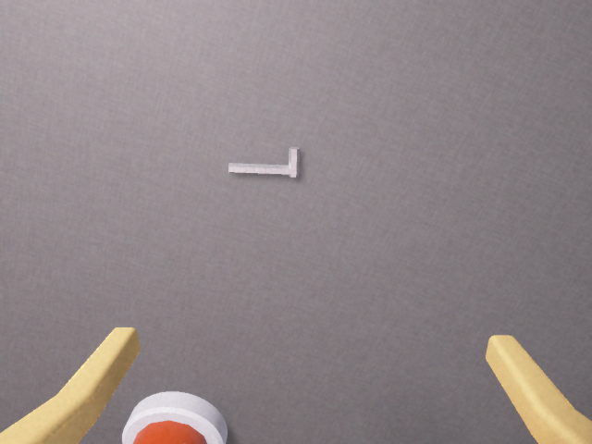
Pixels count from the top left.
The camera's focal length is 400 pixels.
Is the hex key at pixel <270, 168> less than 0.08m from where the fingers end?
no
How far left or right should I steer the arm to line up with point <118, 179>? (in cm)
left by 13.5cm
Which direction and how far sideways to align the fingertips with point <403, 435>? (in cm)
right by 8.7cm
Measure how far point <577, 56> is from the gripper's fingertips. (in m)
0.251m
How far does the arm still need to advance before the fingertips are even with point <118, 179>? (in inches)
6.6in
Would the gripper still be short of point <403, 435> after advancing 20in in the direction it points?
no
